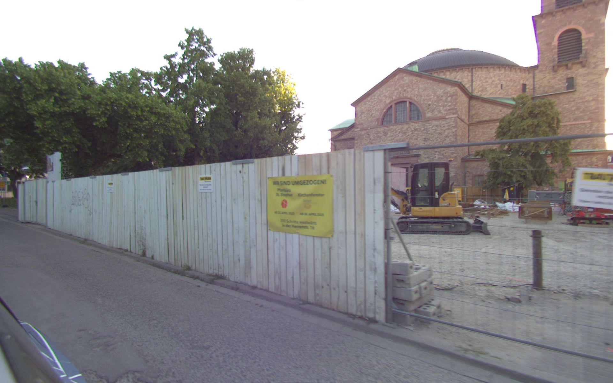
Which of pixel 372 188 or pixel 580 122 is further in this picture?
pixel 580 122

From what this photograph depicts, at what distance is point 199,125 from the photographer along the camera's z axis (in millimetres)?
26731

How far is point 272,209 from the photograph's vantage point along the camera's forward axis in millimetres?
4728

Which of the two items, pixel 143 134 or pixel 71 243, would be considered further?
pixel 143 134

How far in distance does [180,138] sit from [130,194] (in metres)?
14.9

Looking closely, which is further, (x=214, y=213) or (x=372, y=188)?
(x=214, y=213)

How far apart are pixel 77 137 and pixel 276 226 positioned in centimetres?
1787

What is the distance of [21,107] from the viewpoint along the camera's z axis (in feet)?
57.4

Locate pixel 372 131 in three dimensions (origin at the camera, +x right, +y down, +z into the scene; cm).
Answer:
(1132, -926, 5098)

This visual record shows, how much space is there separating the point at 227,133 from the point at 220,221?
90.6 feet

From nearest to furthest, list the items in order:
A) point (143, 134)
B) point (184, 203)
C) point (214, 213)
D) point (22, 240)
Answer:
point (214, 213)
point (184, 203)
point (22, 240)
point (143, 134)

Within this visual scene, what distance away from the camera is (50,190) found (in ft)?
44.8

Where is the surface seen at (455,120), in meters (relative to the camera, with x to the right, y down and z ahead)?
(20.81, -9.18, 43.23)

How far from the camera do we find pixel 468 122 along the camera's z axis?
48.1m

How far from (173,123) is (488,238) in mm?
19136

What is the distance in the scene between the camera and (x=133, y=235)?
791cm

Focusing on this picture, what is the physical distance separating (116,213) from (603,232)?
53.5ft

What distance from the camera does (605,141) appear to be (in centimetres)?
4477

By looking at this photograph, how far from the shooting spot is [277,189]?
464 cm

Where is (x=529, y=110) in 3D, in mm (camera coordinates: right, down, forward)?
(22207, -7535, 31055)

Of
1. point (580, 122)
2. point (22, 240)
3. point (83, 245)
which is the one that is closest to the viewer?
point (83, 245)

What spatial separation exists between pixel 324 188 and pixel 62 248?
963cm

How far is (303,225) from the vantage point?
4.34 m
